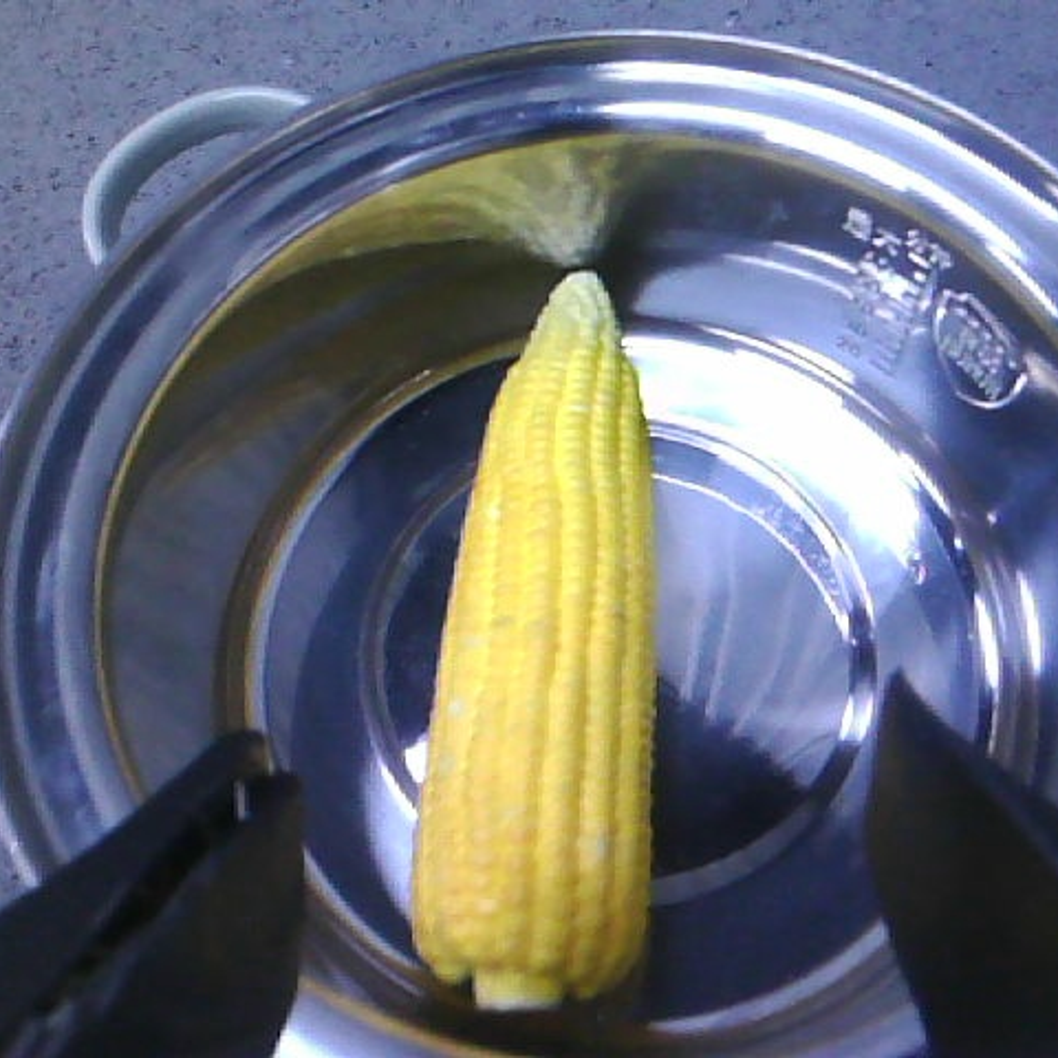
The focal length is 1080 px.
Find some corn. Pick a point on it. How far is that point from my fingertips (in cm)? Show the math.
Where the fingertips would meet: at (582, 801), depth: about 11.7 cm
Corn: at (530, 898), depth: about 20.1 cm
Ahead = object depth - fingertip depth = 20.1 - 11.7 = 8.4 cm
Right of the fingertips: about -0.8 cm
Down from the fingertips: about 4.1 cm
Total distance = sqrt(ahead^2 + right^2 + down^2) = sqrt(8.4^2 + (-0.8)^2 + 4.1^2) = 9.4 cm
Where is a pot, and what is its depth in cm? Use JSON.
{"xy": [955, 457], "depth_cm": 26.1}
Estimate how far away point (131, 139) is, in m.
0.262
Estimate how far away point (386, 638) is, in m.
0.290
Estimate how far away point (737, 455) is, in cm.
29.8
